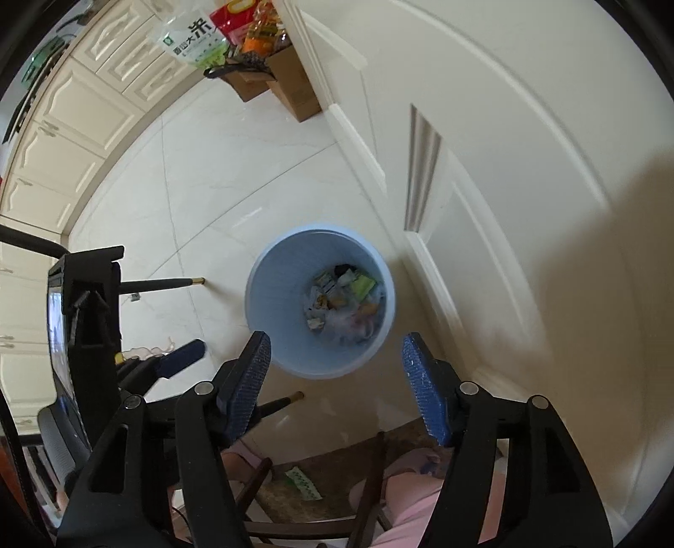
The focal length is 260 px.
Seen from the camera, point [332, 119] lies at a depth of 507 mm.
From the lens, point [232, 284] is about 719 mm away.
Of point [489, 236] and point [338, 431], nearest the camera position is point [489, 236].
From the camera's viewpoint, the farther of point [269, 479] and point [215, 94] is point [215, 94].
